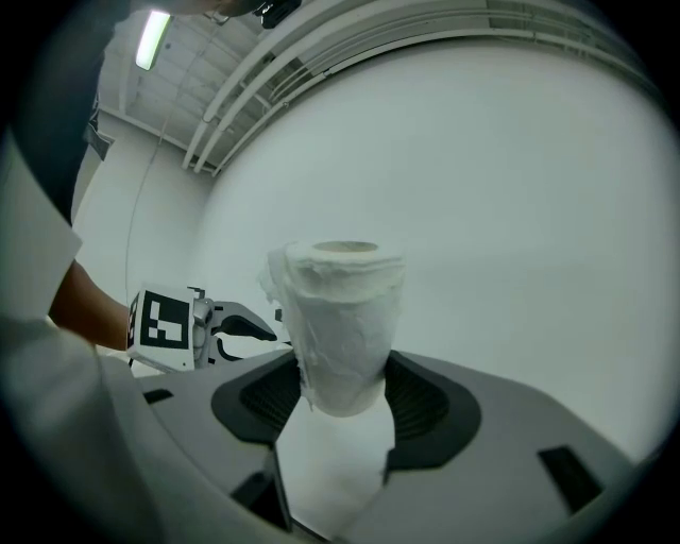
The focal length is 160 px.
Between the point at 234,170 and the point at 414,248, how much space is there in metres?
1.727

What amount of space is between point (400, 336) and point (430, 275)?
123 mm

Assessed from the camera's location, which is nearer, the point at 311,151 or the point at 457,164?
the point at 457,164

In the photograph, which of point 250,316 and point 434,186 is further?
point 434,186

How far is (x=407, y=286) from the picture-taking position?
0.930 ft

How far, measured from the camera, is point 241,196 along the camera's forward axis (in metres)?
0.844

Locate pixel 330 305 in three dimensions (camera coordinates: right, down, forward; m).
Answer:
(-0.005, 0.015, 0.068)

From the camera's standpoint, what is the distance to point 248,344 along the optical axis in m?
0.500

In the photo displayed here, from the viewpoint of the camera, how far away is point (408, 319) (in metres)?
0.270

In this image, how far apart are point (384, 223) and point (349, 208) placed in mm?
108

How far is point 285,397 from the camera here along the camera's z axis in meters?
0.078

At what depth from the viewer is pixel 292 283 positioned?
0.239 ft

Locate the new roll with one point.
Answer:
(341,319)

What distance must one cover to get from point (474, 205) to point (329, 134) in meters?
0.587

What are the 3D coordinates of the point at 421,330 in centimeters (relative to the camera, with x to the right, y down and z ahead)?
(13.6, 10.4, 25.5)

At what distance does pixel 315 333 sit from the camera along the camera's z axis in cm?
7.5

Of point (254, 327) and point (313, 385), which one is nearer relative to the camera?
point (313, 385)

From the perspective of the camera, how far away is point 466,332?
0.709 ft
